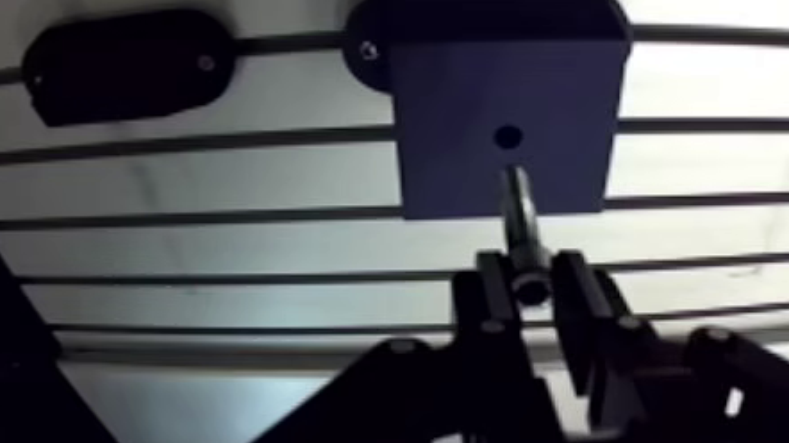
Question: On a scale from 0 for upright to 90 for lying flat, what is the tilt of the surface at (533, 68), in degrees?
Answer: 89

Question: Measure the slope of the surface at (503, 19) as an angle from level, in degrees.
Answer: 89

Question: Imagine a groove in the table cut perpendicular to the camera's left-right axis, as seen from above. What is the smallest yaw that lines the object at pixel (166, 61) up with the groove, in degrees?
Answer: 86

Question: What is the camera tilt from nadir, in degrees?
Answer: 45

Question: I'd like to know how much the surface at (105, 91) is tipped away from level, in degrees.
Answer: 13

